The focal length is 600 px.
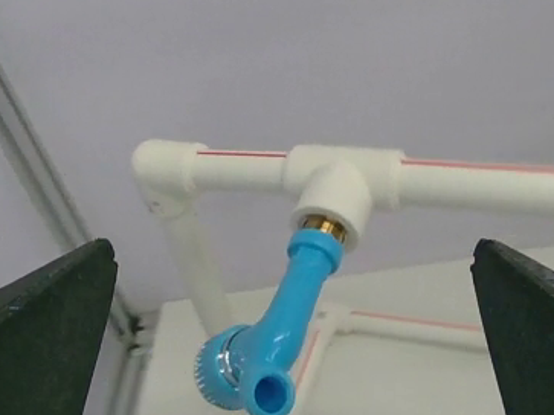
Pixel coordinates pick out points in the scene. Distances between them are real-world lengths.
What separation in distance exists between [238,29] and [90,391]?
464mm

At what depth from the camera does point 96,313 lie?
143mm

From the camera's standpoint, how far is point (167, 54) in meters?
0.616

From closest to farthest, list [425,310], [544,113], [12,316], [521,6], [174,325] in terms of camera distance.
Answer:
[12,316] < [521,6] < [544,113] < [425,310] < [174,325]

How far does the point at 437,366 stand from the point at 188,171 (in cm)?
42.6

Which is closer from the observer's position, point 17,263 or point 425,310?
point 17,263

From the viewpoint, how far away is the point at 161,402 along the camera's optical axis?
2.330 ft

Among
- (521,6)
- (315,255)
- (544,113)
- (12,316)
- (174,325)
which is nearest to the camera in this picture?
(12,316)

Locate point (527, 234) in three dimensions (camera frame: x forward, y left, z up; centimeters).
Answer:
(74.3, -31.2, -3.4)

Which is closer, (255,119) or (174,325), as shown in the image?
(255,119)

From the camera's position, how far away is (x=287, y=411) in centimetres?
23.7

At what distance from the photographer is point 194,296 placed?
45.8 cm

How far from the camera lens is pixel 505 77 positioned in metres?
0.619

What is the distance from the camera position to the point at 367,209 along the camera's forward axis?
1.009ft

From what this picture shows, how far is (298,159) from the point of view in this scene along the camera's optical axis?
33.4 cm

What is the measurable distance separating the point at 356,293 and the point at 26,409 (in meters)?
0.678

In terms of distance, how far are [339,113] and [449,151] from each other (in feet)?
0.446

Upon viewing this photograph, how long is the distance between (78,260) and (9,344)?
0.034m

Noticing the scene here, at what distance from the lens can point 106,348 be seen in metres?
0.791

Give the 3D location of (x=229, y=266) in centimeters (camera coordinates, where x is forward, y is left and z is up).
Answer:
(79.4, 6.3, -7.8)

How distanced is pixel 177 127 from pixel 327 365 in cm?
32.0

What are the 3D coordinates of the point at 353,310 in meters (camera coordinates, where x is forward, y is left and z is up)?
(0.737, -0.092, -0.126)

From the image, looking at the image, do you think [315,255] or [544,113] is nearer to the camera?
[315,255]
